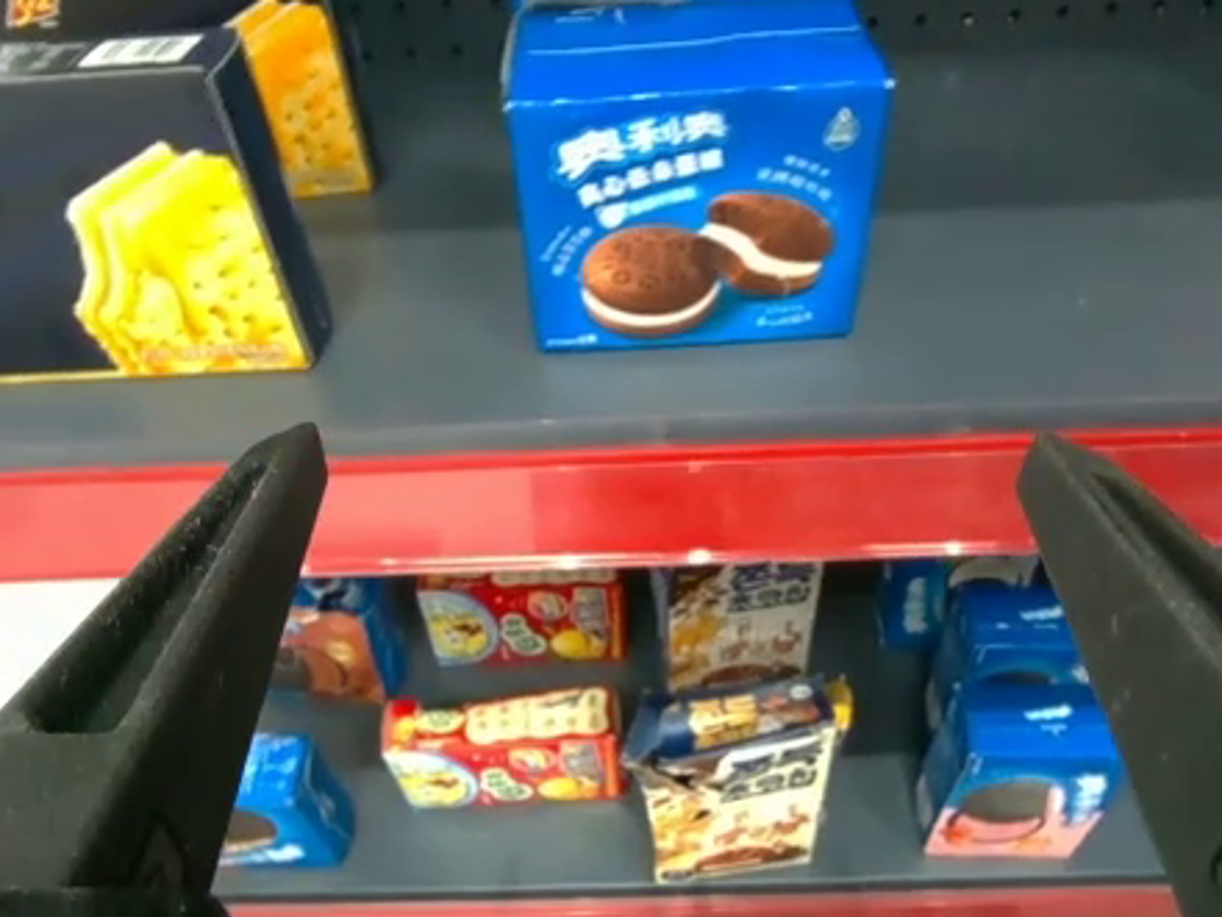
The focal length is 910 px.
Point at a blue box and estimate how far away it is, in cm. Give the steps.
Location: (695, 109)
Opposite edges: (516, 179), (877, 170)
Size in the image = sqrt((877 - 516)^2 + (179 - 170)^2) = 361 px
Real size: about 10.7 cm
Distance = focal length * real size / size in the image = 910 * 10.7 / 361 = 27.0 cm
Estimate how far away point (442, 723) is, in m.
0.58
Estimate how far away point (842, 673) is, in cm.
68.6
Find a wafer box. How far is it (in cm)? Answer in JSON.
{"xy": [34, 218], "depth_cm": 27.3}
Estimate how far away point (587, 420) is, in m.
0.29
